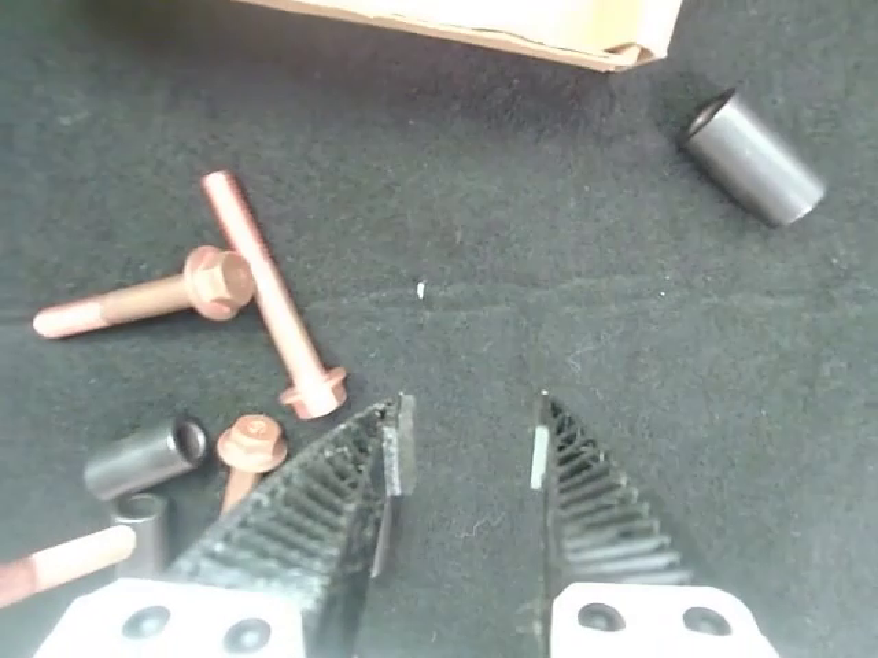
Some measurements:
1. How far does the dark sleeve at (753, 158) extend at its longest in m? No need to be exact.
0.04 m.
